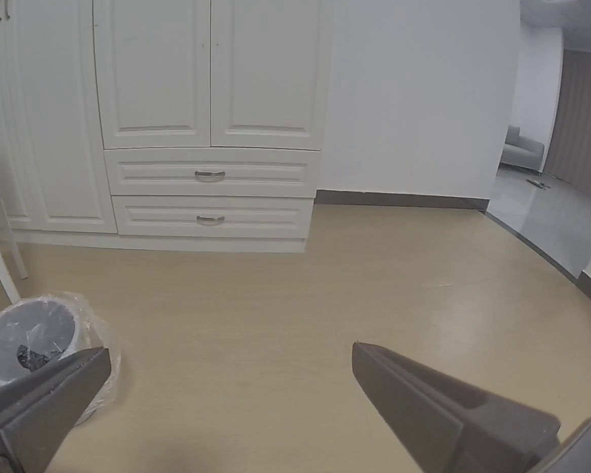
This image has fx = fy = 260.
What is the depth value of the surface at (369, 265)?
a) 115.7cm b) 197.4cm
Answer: a
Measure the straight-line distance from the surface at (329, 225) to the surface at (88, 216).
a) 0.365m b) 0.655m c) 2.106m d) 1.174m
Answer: d
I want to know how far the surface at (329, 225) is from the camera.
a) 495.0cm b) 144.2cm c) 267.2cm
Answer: b
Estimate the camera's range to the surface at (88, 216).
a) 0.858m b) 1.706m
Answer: a
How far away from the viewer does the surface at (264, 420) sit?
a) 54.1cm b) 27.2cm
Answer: a
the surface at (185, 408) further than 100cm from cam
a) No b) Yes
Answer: a
